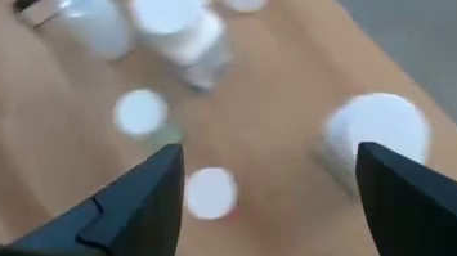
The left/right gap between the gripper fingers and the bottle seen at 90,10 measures 104 millimetres left.
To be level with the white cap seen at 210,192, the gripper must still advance 87 millimetres.
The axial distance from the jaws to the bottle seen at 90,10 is 168 millimetres.
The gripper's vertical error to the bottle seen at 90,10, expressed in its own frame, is 9 millimetres up.
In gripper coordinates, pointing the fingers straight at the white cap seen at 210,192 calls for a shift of 24 millimetres left and 71 millimetres down.
